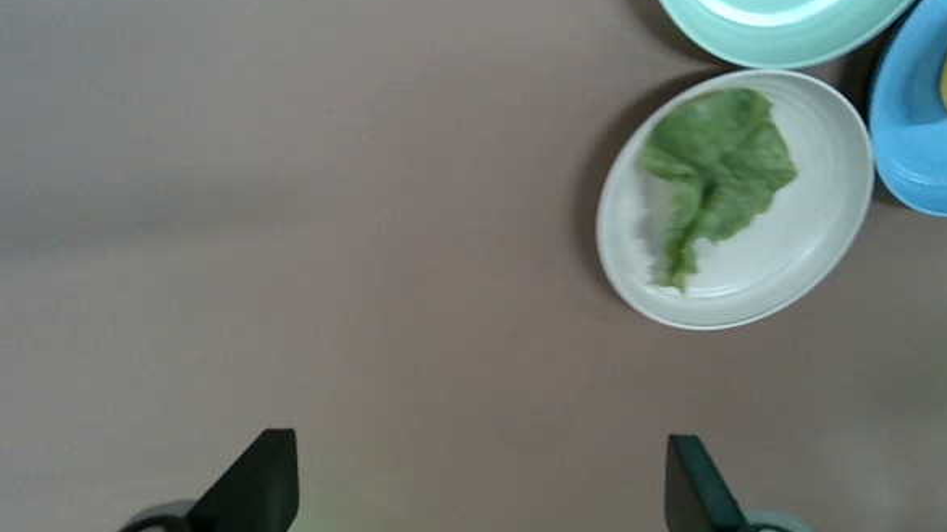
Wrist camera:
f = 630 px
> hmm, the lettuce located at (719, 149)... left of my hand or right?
right
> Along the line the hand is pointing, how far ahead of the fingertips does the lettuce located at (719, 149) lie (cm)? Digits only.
26.0
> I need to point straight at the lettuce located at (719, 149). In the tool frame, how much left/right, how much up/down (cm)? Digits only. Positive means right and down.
14.1, -9.2
